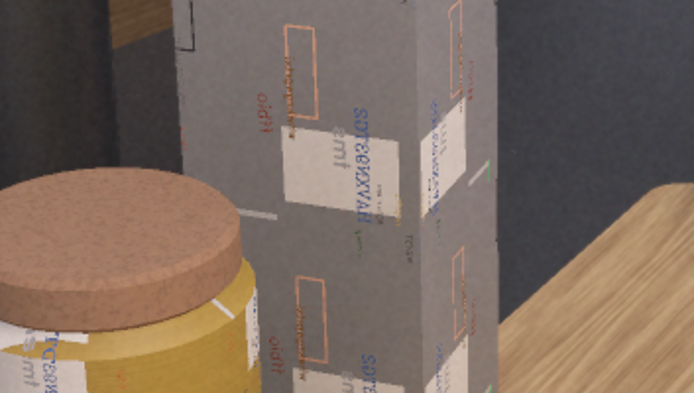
the box @ (348, 107) distance from lens	66.9 centimetres
depth separation the spot at (164, 346) to the spot at (506, 297)	25.0 centimetres
the spot at (205, 291) camera depth	59.5 centimetres
further back: the spot at (46, 81) or the spot at (569, 166)	the spot at (569, 166)
camera proximity the spot at (217, 162) vs the spot at (152, 289)	the spot at (152, 289)
